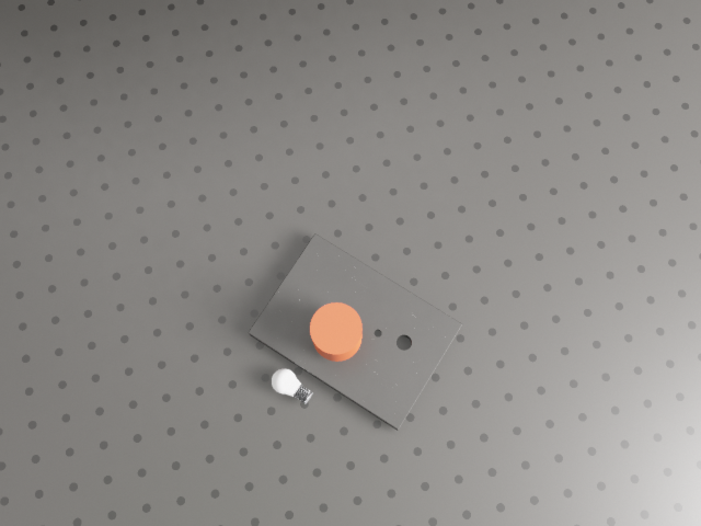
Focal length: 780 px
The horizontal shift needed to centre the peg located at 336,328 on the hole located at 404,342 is 5.4 cm.
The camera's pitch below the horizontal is 76 degrees.
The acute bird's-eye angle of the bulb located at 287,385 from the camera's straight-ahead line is 55 degrees.
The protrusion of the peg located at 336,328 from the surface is 4.1 cm.
